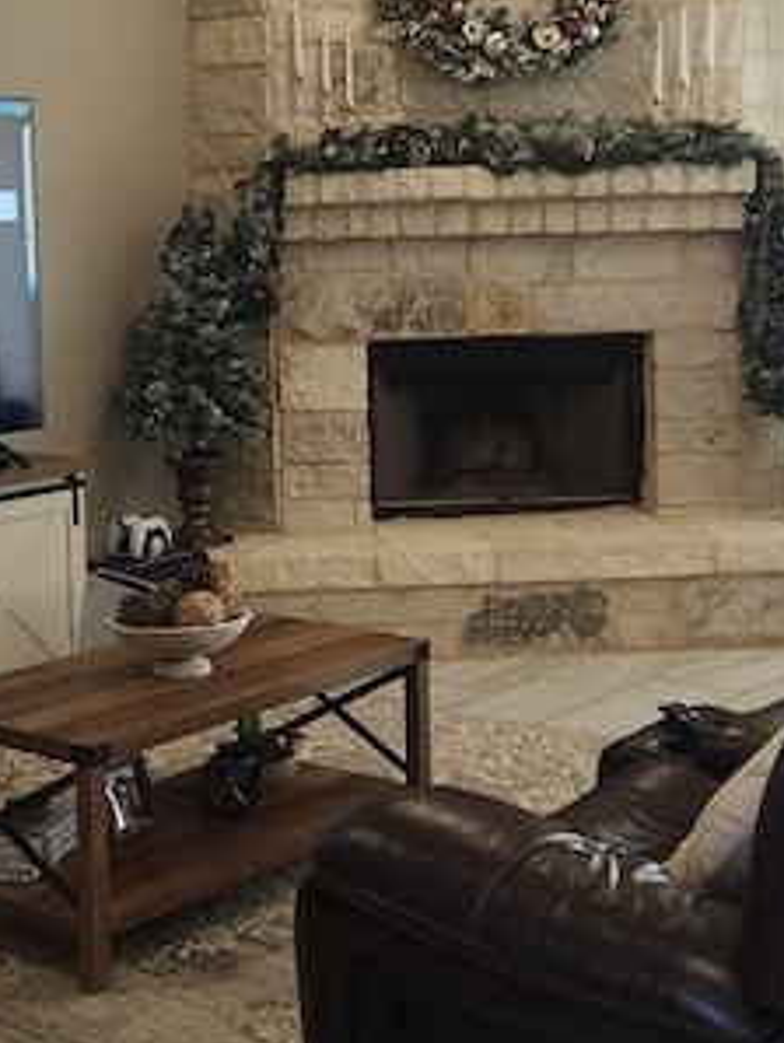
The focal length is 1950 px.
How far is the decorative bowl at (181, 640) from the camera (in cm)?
403.9
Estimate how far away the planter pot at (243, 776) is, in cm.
418.8
